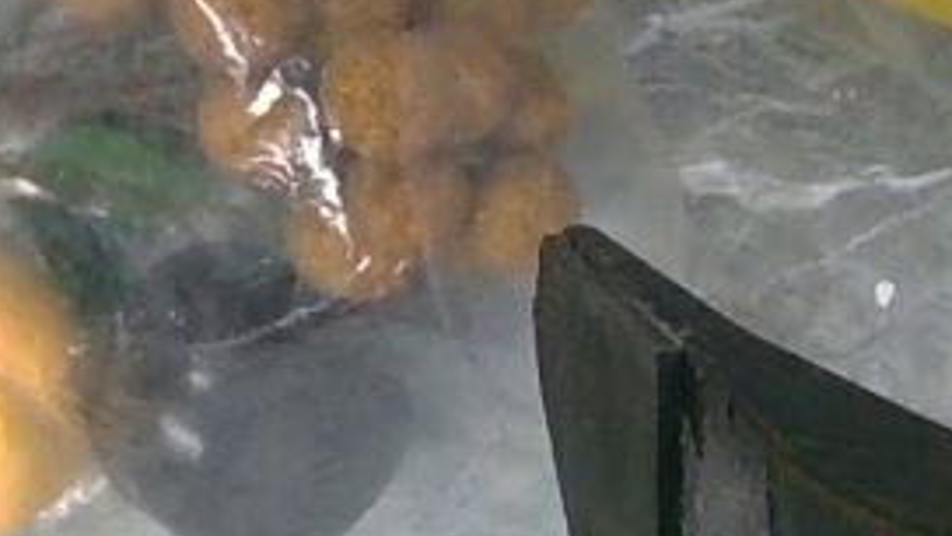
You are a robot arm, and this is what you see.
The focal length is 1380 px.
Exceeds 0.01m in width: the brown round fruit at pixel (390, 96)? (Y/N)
Y
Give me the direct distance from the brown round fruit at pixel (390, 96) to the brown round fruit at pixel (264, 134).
0.024m
